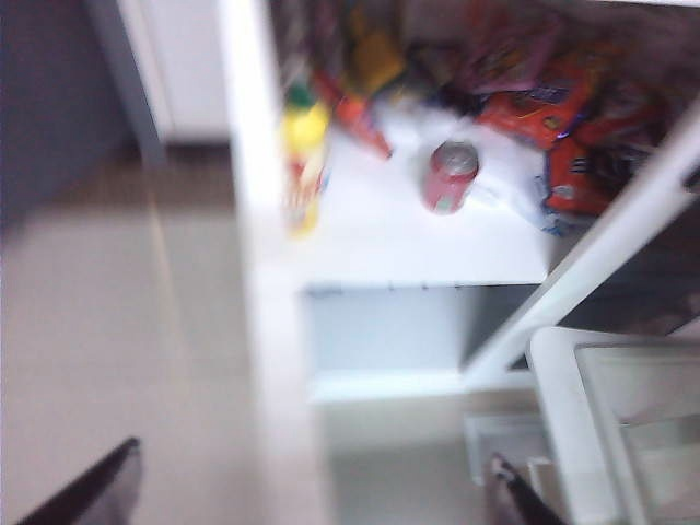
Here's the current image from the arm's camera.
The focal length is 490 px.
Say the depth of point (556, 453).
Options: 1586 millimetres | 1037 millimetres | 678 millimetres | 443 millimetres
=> 678 millimetres
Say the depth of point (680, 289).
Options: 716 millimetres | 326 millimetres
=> 716 millimetres
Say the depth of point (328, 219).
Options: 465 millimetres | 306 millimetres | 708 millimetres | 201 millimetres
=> 708 millimetres
